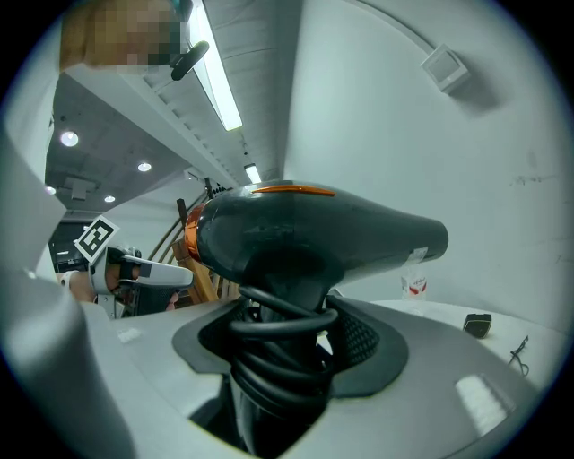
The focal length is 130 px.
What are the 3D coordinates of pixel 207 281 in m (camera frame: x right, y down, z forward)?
(-0.696, 0.467, 1.048)

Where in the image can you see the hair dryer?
[314, 238]

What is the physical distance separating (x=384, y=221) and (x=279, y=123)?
2.168 meters

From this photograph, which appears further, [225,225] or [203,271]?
[203,271]

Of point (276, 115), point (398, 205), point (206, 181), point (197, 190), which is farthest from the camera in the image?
point (206, 181)

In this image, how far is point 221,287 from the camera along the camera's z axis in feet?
4.758

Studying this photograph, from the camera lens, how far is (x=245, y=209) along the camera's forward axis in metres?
0.077

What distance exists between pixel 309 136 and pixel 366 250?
1.165 meters

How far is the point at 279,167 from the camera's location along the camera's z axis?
3.097 metres

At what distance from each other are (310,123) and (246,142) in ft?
5.183

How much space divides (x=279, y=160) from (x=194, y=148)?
5.995 ft

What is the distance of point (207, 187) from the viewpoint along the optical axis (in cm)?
520.0

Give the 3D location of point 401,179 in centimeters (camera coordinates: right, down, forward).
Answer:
(40.3, -17.3, 38.0)

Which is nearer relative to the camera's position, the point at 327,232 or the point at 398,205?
the point at 327,232

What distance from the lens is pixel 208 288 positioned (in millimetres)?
1020

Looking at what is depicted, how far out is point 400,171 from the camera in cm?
37.0

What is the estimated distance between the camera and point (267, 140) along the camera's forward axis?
2.112 meters

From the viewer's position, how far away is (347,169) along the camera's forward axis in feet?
2.241
